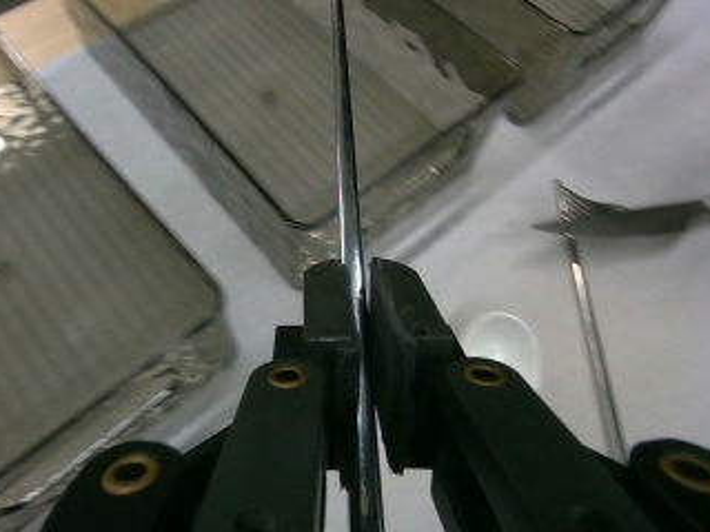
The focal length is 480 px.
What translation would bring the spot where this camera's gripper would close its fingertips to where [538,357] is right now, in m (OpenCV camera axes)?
(0.094, 0.040, 0.143)

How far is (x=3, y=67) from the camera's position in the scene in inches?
11.86

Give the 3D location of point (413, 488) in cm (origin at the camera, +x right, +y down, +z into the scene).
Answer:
(2.8, 10.9, 23.8)

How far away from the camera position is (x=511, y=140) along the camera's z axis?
0.34 meters

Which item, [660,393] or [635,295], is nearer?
[660,393]

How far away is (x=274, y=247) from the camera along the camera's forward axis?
25.2 cm

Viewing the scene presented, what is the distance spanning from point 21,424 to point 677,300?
0.37m

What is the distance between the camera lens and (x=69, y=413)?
0.23 m

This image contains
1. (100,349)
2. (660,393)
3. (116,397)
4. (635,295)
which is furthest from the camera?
(635,295)

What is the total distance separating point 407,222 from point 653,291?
0.15m

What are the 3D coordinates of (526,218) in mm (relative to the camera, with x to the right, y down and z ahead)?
(107, -30, 311)

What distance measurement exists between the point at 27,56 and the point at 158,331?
0.24m

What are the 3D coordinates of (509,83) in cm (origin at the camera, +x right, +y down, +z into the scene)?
(7.8, -9.3, 25.1)

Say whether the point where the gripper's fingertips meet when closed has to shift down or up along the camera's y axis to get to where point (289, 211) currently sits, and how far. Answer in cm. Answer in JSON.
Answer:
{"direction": "up", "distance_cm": 4.1}

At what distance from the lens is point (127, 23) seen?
13.65 inches

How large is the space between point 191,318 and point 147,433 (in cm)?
6.3

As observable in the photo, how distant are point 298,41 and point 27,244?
0.765ft

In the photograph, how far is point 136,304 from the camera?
0.26 metres

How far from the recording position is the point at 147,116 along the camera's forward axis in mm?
304

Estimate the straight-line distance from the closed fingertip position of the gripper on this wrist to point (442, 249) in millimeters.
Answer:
190

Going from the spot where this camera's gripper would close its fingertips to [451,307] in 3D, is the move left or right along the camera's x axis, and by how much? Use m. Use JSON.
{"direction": "right", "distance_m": 0.054}

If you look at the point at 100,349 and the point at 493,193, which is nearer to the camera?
the point at 100,349

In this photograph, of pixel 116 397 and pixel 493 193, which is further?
pixel 493 193

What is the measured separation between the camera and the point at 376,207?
24.5 cm

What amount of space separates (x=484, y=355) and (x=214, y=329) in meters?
0.14

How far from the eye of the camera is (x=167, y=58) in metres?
0.34

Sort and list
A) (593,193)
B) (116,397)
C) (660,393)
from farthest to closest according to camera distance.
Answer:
1. (593,193)
2. (660,393)
3. (116,397)
